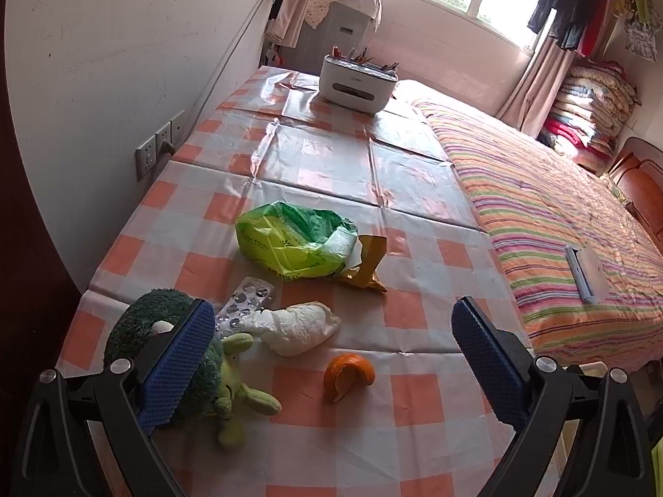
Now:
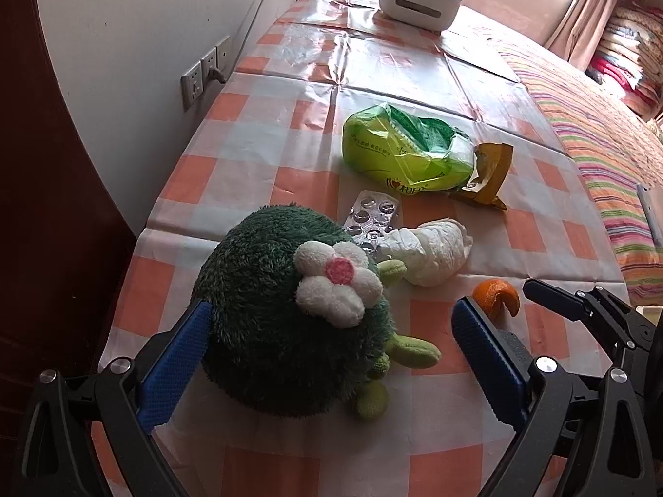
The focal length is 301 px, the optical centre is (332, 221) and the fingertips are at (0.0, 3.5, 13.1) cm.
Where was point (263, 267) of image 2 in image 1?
[137, 332]
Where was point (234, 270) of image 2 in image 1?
[124, 332]
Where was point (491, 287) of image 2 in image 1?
[341, 360]
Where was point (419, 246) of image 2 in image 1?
[271, 325]
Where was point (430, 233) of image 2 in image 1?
[286, 315]
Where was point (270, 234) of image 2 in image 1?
[145, 312]
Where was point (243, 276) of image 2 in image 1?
[127, 337]
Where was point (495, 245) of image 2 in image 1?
[368, 323]
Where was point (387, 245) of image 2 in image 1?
[244, 322]
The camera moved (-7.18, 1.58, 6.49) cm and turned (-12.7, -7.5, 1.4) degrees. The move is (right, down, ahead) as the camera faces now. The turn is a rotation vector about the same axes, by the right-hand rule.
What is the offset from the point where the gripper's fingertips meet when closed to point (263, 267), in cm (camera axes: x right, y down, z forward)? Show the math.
In image 1: (137, 332)
Lens distortion: too large to triangulate
Estimated depth ≈ 11.4 cm
Right of the camera = (x − centre x) × depth / focal length = (263 − 332) × 11.4 / 301 = -2.6 cm
Down from the camera = (y − centre y) × depth / focal length = (267 − 221) × 11.4 / 301 = 1.7 cm
Offset = (right, down, depth) − fingertips = (-2.6, 1.7, 11.4) − (0.0, 3.5, 13.1) = (-2.6, -1.8, -1.7) cm
Between the fingers? no
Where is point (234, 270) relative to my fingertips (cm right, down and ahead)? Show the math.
In image 1: (124, 332)
Lens distortion: too large to triangulate
Estimated depth ≈ 11.6 cm
Right of the camera ≈ -3.9 cm
Down from the camera ≈ 2.0 cm
Offset = (right, down, depth) − fingertips = (-3.9, 2.0, 11.6) − (0.0, 3.5, 13.1) = (-3.9, -1.5, -1.5) cm
Between the fingers? no
